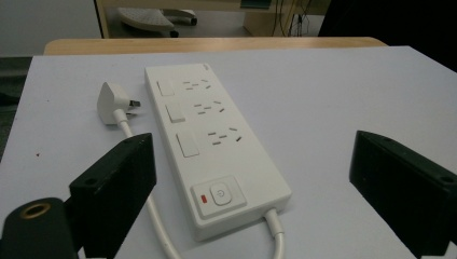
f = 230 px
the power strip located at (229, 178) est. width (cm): 9
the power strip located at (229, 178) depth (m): 0.20
